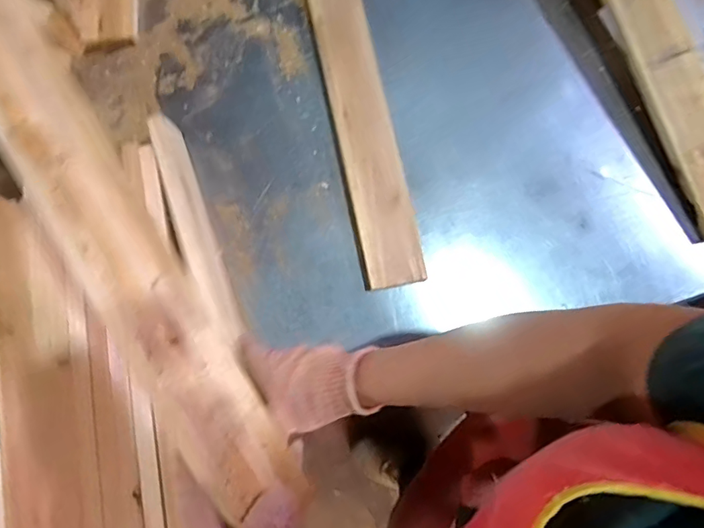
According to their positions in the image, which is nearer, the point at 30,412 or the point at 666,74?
the point at 30,412

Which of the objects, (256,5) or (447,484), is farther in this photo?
(447,484)

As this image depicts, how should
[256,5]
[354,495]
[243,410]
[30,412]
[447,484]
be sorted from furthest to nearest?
1. [354,495]
2. [447,484]
3. [256,5]
4. [30,412]
5. [243,410]

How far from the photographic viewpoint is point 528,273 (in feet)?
1.927

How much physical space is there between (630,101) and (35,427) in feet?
2.649

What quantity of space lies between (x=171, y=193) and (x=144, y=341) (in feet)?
0.809

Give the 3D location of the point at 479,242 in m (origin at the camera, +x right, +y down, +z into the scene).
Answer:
(0.157, -0.028, 0.593)

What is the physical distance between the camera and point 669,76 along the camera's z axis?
0.615 m

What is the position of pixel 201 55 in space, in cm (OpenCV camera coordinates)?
(-20.3, -28.2, 61.9)

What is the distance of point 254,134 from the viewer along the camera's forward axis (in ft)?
1.990

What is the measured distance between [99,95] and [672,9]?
76.5cm

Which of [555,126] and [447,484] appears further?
[447,484]

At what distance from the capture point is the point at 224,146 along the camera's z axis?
599 mm

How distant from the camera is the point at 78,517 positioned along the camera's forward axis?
0.462 m

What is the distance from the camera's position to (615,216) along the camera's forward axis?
0.613 m

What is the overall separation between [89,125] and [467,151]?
43.7 cm

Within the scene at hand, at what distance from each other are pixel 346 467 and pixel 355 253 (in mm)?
886

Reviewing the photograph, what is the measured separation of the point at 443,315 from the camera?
579mm

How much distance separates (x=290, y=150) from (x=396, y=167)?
13.9 cm

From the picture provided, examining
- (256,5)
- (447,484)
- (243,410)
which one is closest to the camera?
(243,410)

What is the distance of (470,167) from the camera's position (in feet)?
2.005

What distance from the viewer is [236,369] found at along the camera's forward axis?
1.211 ft

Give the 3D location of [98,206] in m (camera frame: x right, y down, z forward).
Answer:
(-0.182, -0.042, 0.333)
